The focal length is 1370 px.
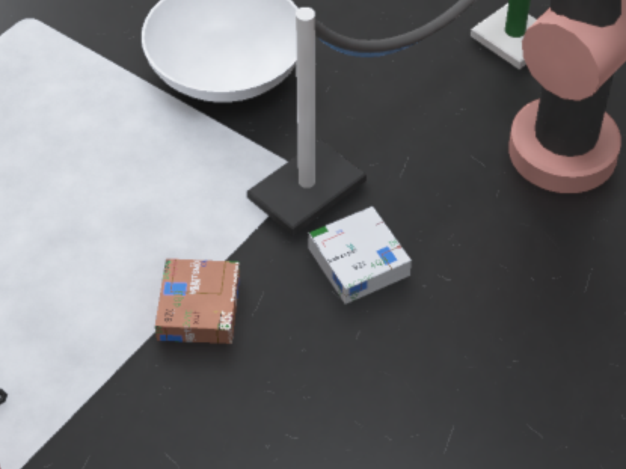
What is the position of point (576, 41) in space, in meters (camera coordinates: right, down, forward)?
(0.254, -0.186, 1.303)

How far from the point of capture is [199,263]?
54.26 inches

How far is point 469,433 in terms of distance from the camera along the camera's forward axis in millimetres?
1288

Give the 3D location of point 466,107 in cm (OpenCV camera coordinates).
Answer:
(17.5, -14.4, 154.6)

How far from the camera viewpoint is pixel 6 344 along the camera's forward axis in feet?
4.432

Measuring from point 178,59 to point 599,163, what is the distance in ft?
1.629

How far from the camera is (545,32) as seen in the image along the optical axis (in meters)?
1.324

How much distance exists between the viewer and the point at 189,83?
1560 millimetres

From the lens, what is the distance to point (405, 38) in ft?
4.658

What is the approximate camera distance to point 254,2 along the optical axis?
1609mm

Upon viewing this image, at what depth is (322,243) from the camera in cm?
139.3

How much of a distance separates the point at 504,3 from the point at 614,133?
10.45 inches

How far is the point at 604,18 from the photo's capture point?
130.7cm

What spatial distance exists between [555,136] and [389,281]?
239 mm

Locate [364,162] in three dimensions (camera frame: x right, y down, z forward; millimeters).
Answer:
(56, -79, 1496)
